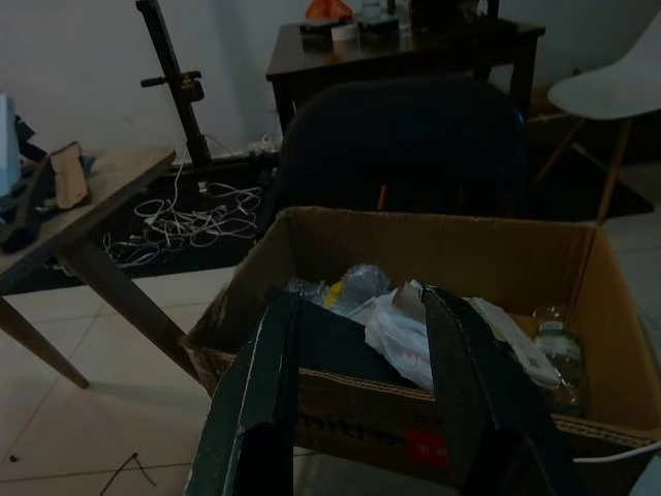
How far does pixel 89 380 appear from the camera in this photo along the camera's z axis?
1252 mm

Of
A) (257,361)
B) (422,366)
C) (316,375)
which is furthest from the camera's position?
(422,366)

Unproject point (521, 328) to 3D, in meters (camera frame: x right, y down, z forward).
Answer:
(0.284, 0.123, 0.625)

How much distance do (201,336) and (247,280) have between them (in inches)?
4.77

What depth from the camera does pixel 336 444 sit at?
1.651 feet

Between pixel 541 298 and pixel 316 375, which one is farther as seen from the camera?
pixel 541 298

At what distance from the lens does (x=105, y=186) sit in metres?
0.52

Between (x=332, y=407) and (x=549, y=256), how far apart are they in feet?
1.26

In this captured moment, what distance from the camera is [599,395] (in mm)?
483

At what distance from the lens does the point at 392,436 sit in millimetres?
442

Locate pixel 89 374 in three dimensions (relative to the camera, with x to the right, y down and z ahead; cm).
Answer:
(-71.9, 38.8, 127.3)

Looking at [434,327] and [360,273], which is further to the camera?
[360,273]

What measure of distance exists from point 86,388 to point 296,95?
1020 mm

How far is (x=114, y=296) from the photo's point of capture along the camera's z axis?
648 millimetres

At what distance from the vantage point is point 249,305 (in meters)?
0.59

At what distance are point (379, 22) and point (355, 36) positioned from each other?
3.90 inches

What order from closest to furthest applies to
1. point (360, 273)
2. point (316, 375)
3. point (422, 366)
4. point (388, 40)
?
point (316, 375)
point (422, 366)
point (360, 273)
point (388, 40)

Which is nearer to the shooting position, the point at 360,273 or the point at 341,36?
the point at 360,273

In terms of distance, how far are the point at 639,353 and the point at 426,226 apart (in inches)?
12.67

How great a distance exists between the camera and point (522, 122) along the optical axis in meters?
0.66

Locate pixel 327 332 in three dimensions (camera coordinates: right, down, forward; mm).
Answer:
(-1, 118, 572)

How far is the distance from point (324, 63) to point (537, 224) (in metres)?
0.69

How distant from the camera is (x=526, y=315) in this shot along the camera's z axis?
65.8 cm
